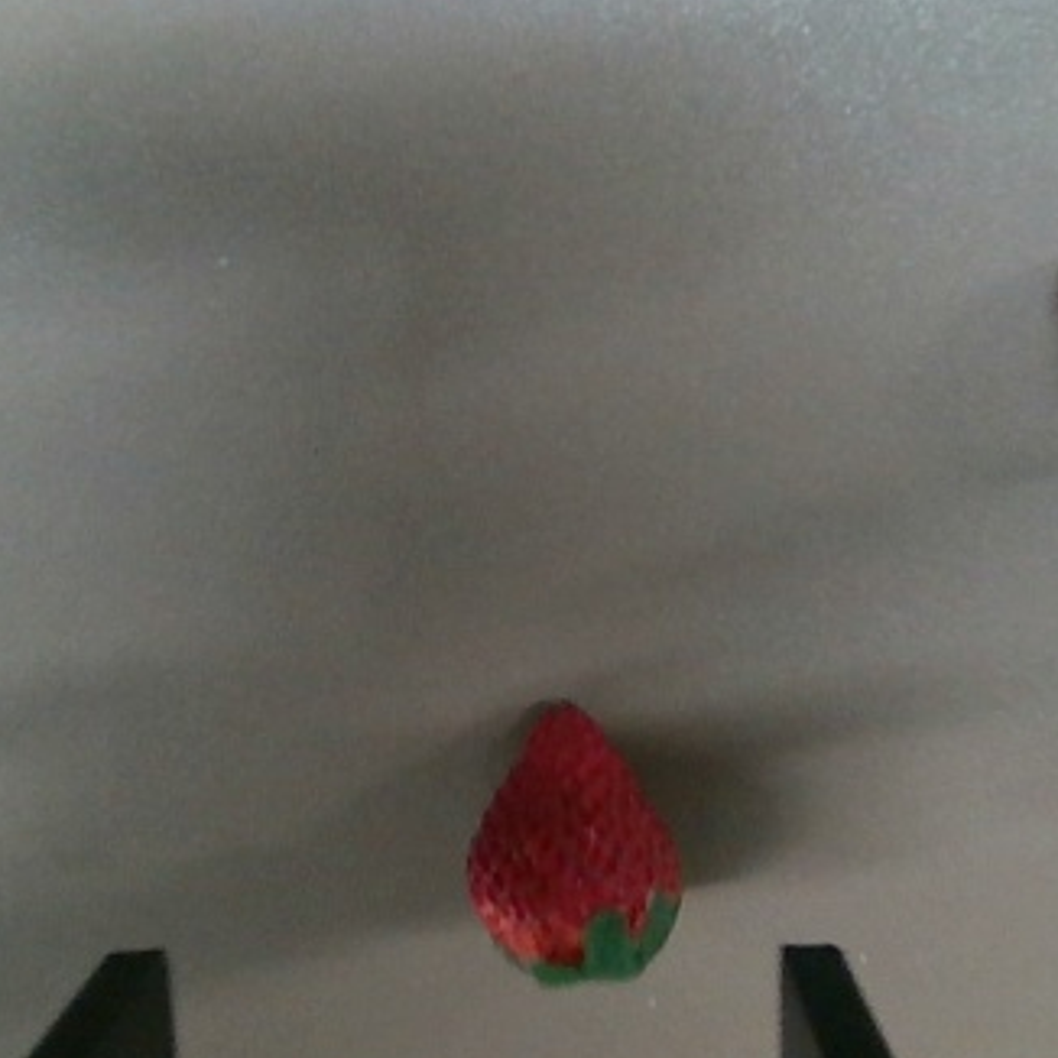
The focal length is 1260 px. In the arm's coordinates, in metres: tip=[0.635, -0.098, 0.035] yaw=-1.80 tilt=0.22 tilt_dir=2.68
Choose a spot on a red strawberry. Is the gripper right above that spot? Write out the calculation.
Red strawberry: pixel (569, 868)
Spot straight below the gripper: (489, 912)
Error right in the picture ≈ 0.012 m
Error up in the picture ≈ 0.008 m
Picture right, in the arm's axes = (cos(yaw), sin(yaw)) = (cos(-1.80), sin(-1.80)) = (-0.227, -0.974)
Picture up, in the arm's axes = (-sin(yaw), cos(yaw)) = (0.974, -0.227)
Move = error right · picture right + error up · picture up = 0.012 · (-0.227, -0.974) + 0.008 · (0.974, -0.227) = (0.005, -0.014) m
New position = tip + move = (0.635, -0.098) + (0.005, -0.014) = (0.640, -0.112) m
Length of the move = √(0.005² + (-0.014)²) = 0.015 m
Lined up (within 0.02 m)? 0.015 < 0.02, so yes
